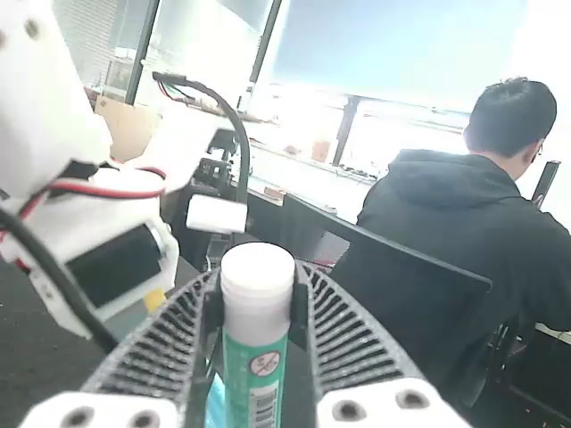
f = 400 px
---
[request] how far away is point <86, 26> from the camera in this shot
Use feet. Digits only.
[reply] 10
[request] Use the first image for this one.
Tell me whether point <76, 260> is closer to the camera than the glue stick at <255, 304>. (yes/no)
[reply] no
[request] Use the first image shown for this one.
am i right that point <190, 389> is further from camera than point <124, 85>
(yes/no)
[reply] no
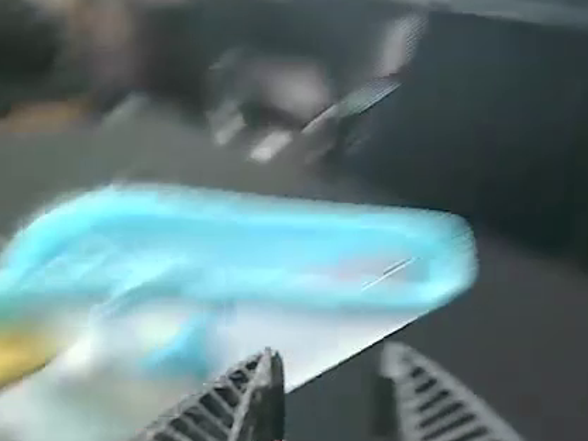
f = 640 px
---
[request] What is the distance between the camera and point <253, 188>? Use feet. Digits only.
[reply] 2
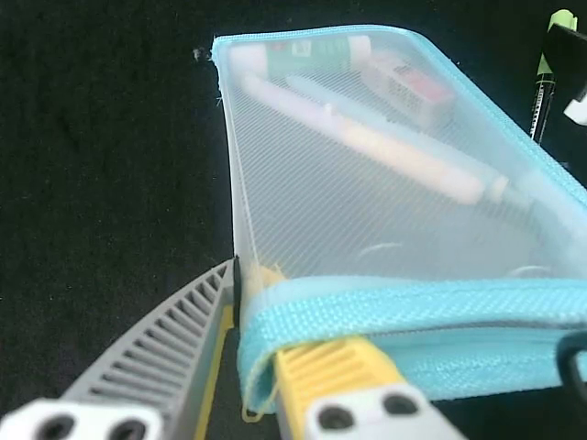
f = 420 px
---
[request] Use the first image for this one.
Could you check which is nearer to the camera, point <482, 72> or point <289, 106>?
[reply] point <482, 72>
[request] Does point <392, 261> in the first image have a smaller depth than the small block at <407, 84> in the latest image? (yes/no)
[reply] no
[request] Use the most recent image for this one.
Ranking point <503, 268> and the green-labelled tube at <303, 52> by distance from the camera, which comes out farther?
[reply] green-labelled tube at <303, 52>
